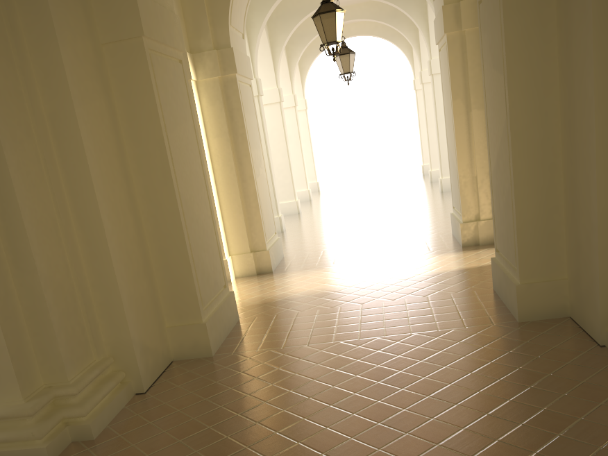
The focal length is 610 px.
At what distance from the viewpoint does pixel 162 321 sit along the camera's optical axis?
7040mm

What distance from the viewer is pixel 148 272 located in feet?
22.6

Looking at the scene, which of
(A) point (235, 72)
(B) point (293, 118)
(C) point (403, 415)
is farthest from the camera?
(B) point (293, 118)

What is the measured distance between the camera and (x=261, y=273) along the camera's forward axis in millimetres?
11525

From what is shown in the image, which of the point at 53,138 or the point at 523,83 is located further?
the point at 523,83

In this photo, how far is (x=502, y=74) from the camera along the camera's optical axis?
6506 millimetres

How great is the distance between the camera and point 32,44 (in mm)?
5784

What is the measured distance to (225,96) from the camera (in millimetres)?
11160

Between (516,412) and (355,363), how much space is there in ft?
6.32

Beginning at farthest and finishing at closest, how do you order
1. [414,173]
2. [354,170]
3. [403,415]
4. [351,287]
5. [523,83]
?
[354,170], [414,173], [351,287], [523,83], [403,415]

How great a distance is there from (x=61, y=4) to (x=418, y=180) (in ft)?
66.8

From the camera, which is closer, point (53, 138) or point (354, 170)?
point (53, 138)

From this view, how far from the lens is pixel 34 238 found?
5356 millimetres

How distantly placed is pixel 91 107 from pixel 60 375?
8.63 ft

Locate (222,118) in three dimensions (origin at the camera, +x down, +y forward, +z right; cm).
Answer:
(-191, 1112, -145)

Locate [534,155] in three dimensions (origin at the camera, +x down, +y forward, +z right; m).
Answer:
(-0.72, 6.40, 2.35)

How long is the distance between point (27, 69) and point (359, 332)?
14.3 feet

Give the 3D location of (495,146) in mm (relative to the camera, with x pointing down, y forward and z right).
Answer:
(-924, 7236, 2206)

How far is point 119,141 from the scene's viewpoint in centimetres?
673

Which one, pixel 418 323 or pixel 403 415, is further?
pixel 418 323

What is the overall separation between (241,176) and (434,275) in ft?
13.5

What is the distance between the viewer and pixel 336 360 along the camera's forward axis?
632 cm

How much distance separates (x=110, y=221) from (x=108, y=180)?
17.4 inches
